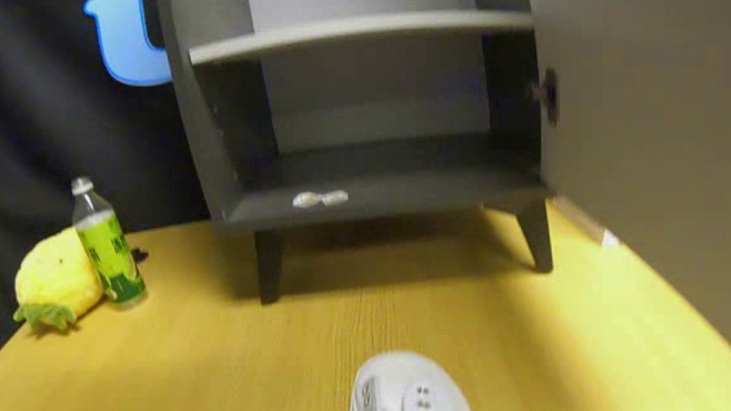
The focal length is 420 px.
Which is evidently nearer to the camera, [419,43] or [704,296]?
[704,296]

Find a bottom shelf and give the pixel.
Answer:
[382, 184]

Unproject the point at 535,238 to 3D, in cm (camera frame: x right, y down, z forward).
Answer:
(19.3, 3.8, 45.3)

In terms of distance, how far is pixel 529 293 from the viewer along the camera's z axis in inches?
17.40

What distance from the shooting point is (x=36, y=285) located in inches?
17.93

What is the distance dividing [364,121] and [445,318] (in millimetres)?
399

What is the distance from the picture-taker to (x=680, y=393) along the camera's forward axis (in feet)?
0.85

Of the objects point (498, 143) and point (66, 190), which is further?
point (66, 190)

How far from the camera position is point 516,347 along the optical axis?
0.36 m

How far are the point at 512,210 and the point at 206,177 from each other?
32.1 centimetres

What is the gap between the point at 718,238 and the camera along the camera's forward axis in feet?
0.53

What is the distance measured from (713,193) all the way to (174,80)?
1.407 ft

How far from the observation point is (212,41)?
43.0cm

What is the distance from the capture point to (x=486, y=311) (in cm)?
42.1

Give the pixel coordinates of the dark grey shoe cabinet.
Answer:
[355,17]

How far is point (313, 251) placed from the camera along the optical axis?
0.59m

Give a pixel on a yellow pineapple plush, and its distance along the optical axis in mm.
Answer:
[54, 282], 470 mm

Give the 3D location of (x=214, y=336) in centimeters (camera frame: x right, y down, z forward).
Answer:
(-17.2, 16.4, 43.2)

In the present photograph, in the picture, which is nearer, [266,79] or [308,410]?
[308,410]

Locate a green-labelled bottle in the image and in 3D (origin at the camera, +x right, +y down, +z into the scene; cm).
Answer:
(107, 242), at (-33.6, 4.1, 47.8)

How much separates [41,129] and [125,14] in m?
0.31

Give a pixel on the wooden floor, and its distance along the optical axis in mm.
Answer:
(174, 405), 329 mm
